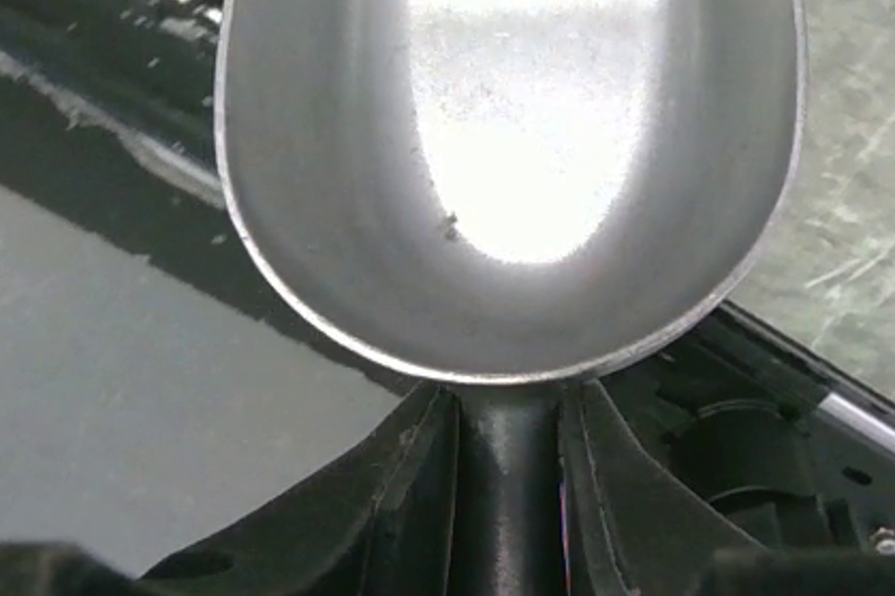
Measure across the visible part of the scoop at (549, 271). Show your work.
True span ≈ 6.6 cm
Endpoints: (261, 271), (746, 271)
Span in the image = 746 - 261 = 485 px
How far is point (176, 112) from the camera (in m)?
0.36
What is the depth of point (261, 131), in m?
0.14
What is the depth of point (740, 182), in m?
0.14
